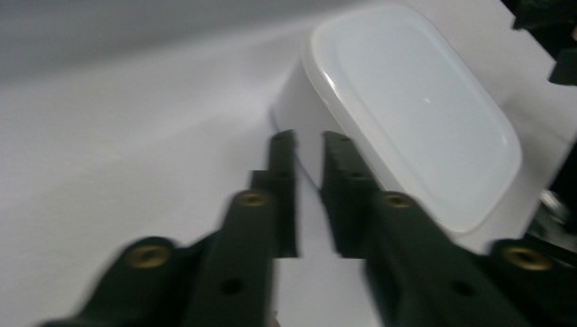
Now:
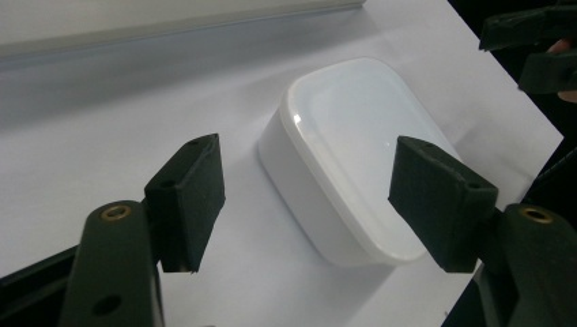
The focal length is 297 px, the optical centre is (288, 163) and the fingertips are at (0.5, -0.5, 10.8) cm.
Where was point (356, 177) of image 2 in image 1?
[397, 137]
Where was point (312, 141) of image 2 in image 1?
[345, 96]
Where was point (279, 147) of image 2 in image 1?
[303, 105]
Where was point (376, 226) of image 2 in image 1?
[424, 193]
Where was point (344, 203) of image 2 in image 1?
[386, 167]
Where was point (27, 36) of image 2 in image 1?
out of view
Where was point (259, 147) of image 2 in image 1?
[274, 113]
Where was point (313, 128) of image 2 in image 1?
[345, 83]
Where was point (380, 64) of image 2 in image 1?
[411, 14]
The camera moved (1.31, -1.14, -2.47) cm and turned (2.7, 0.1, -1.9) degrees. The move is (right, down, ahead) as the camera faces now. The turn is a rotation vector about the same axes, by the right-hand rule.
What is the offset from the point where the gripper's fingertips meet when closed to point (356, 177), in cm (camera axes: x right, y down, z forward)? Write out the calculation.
In image 1: (397, 137)
Lens distortion: small
Without the rotation = (397, 137) rotated by (-2.7, -0.1, 1.9) degrees = (397, 155)
Shift in x = 397 - 356 = 41 px
Pixels from centre = 397 - 288 = 109 px
Depth = (focal length * move right - pixels from centre * move ahead) / shift = (297 * 1.31 - 109 * (-2.47)) / 41 = (389.07 - (-269.23)) / 41 = 658.3 / 41 = 16.1 cm
Right of the camera = (x - centre x) * depth / focal length = (356 - 288) * 16.1 / 297 = 3.7 cm
Down from the camera = (y - centre y) * depth / focal length = (177 - 163) * 16.1 / 297 = 0.8 cm
From the fingertips = (right, down, depth) - fingertips = (3.7, 0.8, 16.1) - (0.5, -0.5, 10.8) = (3.2, 1.3, 5.3) cm
Would the fingertips close on that exact spot? no
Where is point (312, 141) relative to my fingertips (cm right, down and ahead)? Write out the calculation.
In image 1: (345, 96)
Lens distortion: small
Without the rotation = (345, 96) rotated by (-2.7, -0.1, 1.9) degrees = (346, 112)
Shift in x = 346 - 312 = 34 px
Pixels from centre = 346 - 288 = 58 px
Depth = (focal length * move right - pixels from centre * move ahead) / shift = (297 * 1.31 - 58 * (-2.47)) / 34 = (389.07 - (-143.26)) / 34 = 532.33 / 34 = 15.7 cm
Right of the camera = (x - centre x) * depth / focal length = (312 - 288) * 15.7 / 297 = 1.3 cm
Down from the camera = (y - centre y) * depth / focal length = (141 - 163) * 15.7 / 297 = -1.2 cm
From the fingertips = (right, down, depth) - fingertips = (1.3, -1.2, 15.7) - (0.5, -0.5, 10.8) = (0.8, -0.7, 4.9) cm
Would the fingertips close on that exact spot? no
